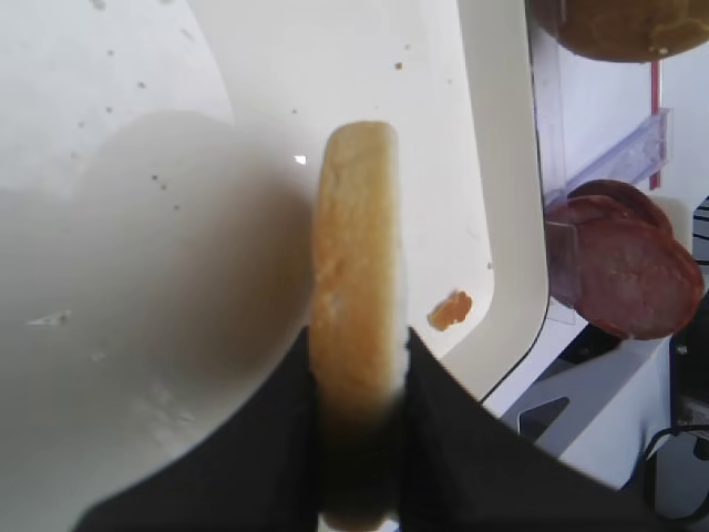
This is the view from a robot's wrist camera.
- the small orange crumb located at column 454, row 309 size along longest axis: 2.2 cm
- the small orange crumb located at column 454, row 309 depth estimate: 24.4 cm
